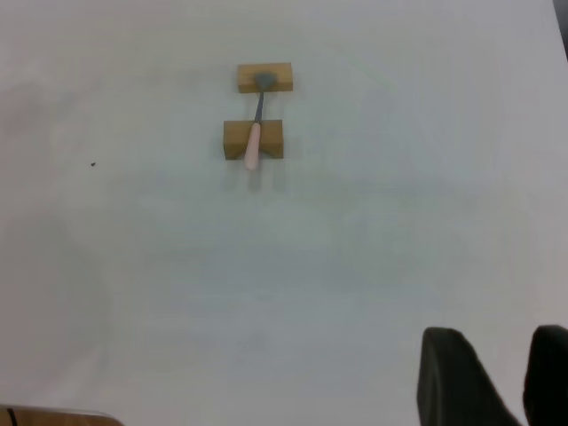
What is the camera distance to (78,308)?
1.582ft

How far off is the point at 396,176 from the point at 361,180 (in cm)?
3.5

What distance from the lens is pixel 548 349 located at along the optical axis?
0.12m

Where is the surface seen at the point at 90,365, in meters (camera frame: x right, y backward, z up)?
(-0.159, -0.459, -0.125)

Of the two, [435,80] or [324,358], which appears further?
[435,80]

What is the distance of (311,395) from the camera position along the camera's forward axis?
0.45 metres

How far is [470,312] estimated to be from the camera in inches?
18.85

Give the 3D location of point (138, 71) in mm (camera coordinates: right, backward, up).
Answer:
(-158, -609, 164)

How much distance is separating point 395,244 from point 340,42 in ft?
0.86

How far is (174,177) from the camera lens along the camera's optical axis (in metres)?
0.55

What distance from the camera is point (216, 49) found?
62.4 cm

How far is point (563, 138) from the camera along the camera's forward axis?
564mm

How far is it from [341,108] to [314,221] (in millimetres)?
140

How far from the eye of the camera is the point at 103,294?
488 mm

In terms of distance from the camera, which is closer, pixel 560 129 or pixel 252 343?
pixel 252 343

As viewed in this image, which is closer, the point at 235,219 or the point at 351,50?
the point at 235,219

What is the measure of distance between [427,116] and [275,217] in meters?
0.20
